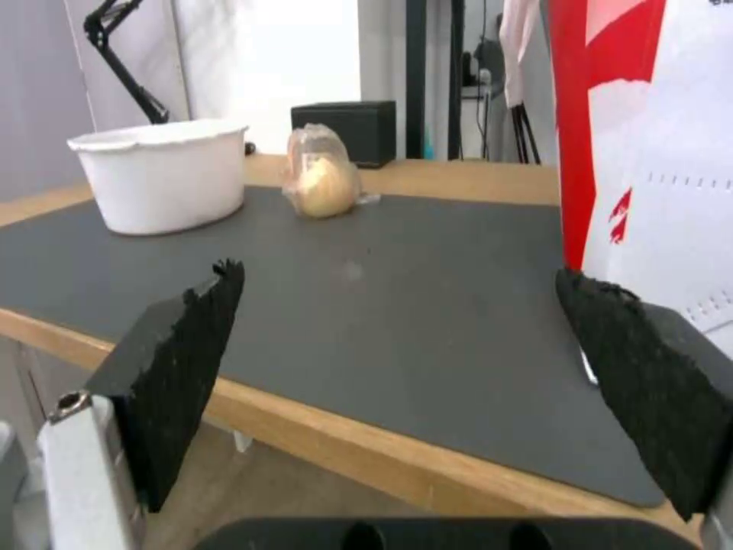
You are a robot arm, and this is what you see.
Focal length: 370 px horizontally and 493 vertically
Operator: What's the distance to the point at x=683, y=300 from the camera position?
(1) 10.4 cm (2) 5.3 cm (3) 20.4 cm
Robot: (3) 20.4 cm
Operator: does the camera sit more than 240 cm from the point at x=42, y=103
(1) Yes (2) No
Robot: (2) No
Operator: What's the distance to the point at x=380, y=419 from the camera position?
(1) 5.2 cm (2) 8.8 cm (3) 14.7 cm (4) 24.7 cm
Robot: (4) 24.7 cm
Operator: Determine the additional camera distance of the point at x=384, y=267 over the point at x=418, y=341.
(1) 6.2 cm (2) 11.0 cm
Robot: (2) 11.0 cm
